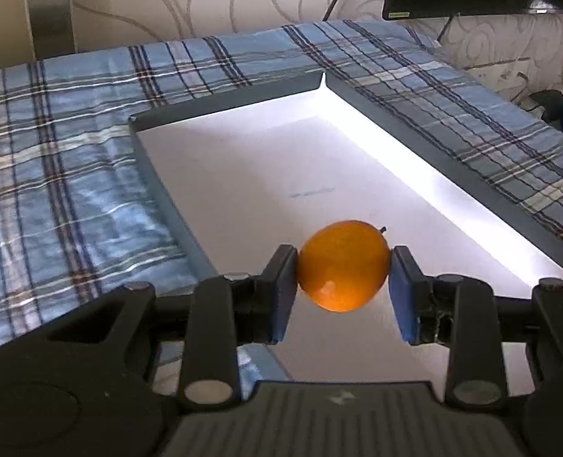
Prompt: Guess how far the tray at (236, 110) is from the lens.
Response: About 350 mm.

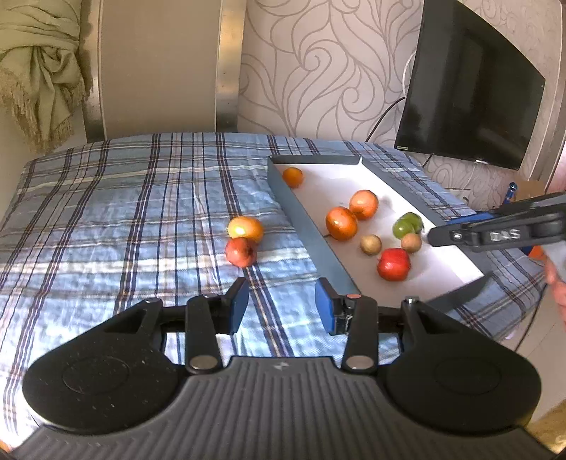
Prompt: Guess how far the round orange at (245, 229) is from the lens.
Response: About 276 mm.

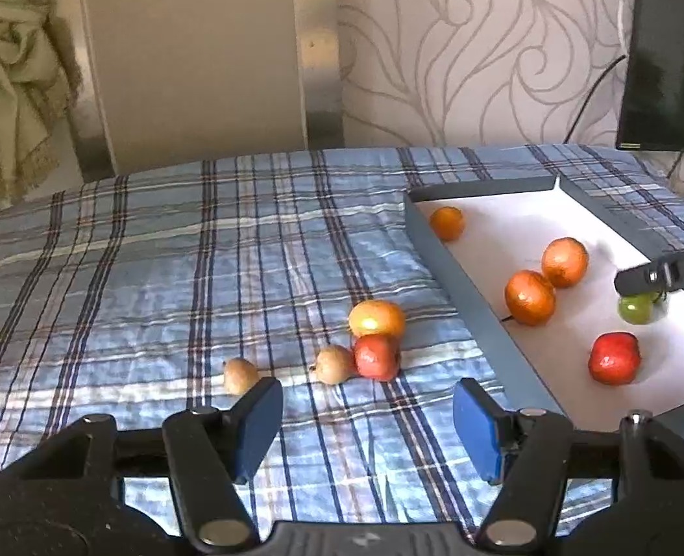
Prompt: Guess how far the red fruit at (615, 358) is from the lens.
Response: About 262 mm.

